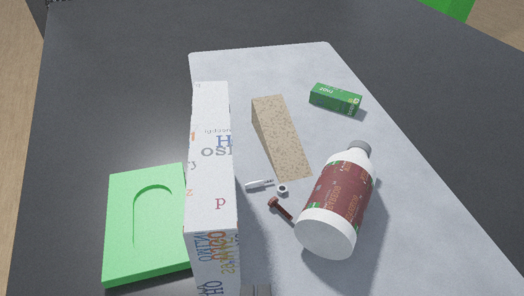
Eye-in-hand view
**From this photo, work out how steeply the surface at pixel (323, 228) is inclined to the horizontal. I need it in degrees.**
90

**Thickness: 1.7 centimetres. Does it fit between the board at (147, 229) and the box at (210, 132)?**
nope

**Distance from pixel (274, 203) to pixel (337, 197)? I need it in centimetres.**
8.5

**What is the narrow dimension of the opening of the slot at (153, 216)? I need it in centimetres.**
4.5

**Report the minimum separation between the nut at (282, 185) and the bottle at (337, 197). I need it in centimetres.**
3.6

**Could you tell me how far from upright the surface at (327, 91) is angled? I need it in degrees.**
90

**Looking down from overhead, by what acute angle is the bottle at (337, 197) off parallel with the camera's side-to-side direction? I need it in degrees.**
63

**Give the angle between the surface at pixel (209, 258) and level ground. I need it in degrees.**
90

